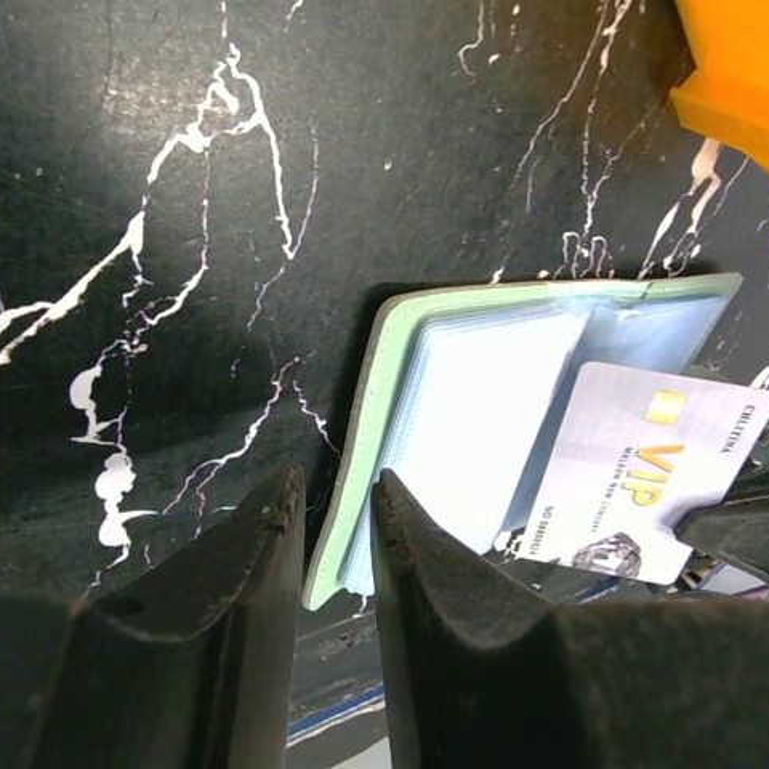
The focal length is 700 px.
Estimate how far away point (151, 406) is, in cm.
14.2
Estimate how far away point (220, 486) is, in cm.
16.8
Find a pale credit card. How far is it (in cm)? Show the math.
Location: (660, 431)
Edge pixels: (556, 442), (719, 500)
Span in pixels = √((719 - 556)² + (500 - 442)²) = 173 px
True span ≈ 5.3 cm
Depth = focal length · true span / span in pixels = 700 · 5.3 / 173 = 21.4 cm
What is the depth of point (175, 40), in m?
0.103
